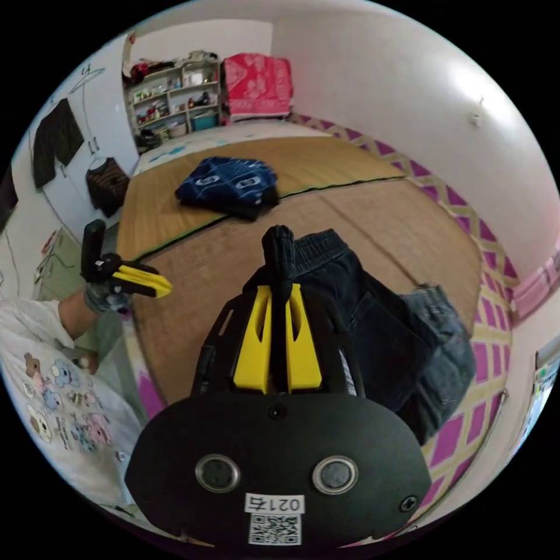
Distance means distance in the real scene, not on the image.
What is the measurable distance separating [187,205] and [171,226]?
112 mm

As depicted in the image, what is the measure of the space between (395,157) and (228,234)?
2017 mm

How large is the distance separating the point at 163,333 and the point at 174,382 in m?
0.106

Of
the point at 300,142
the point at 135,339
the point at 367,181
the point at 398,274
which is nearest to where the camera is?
the point at 135,339

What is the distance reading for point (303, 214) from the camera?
50.2 centimetres

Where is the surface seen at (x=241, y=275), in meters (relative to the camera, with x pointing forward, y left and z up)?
(0.368, 0.083, 0.019)

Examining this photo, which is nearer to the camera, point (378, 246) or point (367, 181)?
point (378, 246)

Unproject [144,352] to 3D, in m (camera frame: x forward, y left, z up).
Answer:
(0.266, 0.285, -0.146)

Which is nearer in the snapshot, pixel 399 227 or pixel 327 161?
pixel 399 227

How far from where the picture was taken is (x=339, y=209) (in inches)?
21.09

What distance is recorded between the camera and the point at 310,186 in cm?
59.9

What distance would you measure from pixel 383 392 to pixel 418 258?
1.550 feet

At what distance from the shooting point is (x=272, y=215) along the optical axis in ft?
1.597

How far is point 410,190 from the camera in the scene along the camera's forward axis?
80.2cm

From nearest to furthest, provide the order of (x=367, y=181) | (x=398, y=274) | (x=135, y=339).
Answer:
(x=135, y=339), (x=398, y=274), (x=367, y=181)

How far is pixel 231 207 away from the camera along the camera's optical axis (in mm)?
462

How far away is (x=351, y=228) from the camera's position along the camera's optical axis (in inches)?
19.30

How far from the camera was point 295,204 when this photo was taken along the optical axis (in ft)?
1.728

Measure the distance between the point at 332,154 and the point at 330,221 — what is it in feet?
2.701

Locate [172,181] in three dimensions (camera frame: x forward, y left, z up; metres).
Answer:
(0.608, 0.508, 0.496)

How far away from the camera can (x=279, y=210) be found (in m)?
0.502

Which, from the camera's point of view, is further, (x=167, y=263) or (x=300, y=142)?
(x=300, y=142)

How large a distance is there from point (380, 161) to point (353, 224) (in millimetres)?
1214
